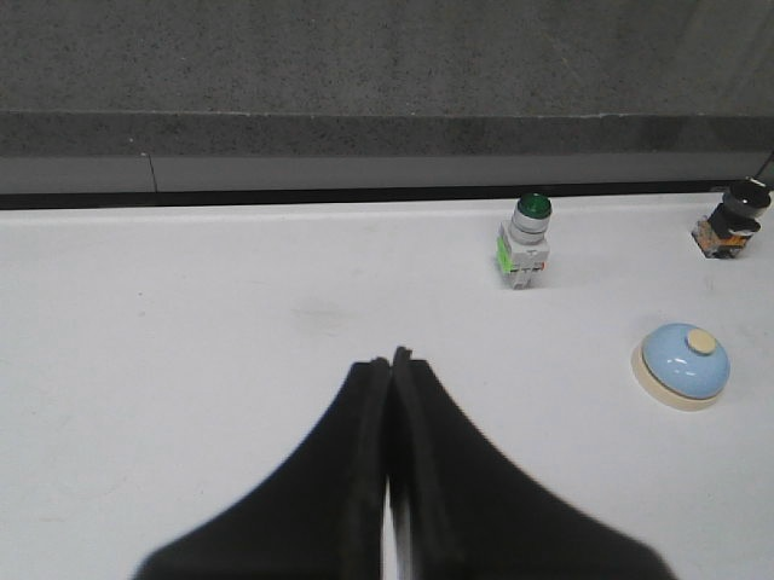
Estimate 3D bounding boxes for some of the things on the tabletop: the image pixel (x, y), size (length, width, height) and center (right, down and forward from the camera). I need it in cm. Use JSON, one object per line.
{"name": "blue round button", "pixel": [686, 359], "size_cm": [5.5, 4.1, 4.3], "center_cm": [20.7, 5.4, 42.6]}

